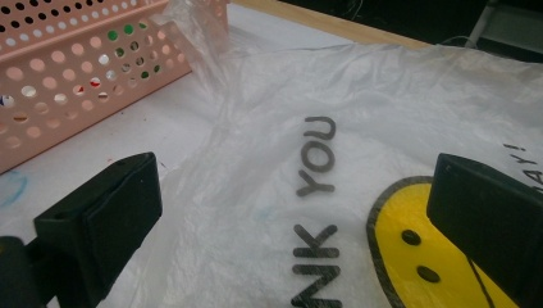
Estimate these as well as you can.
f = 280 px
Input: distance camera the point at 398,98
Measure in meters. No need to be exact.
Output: 0.26
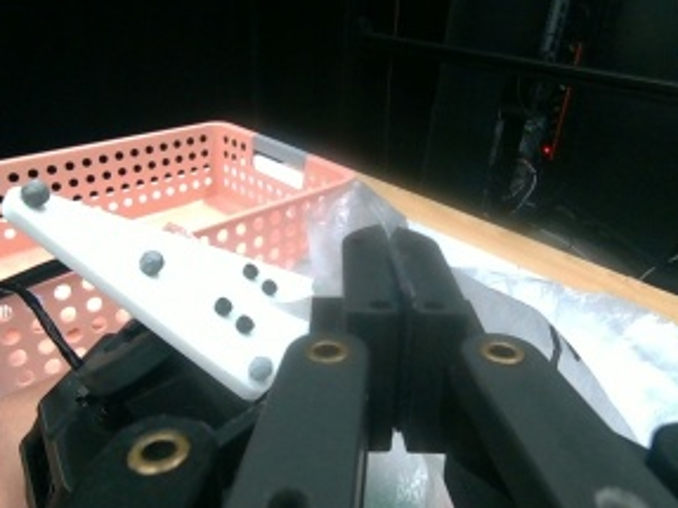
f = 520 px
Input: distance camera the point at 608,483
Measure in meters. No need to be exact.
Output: 0.05
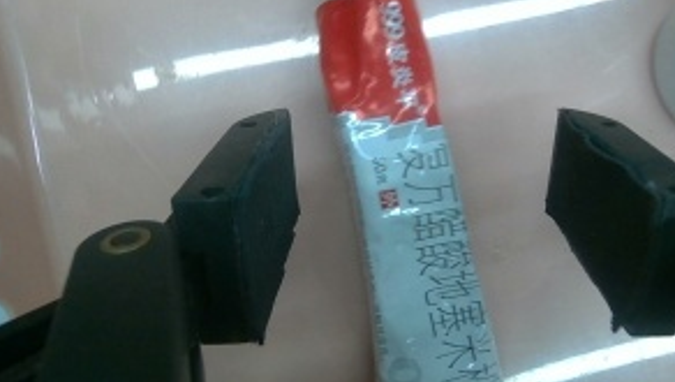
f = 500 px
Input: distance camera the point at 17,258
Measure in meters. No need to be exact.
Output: 0.11
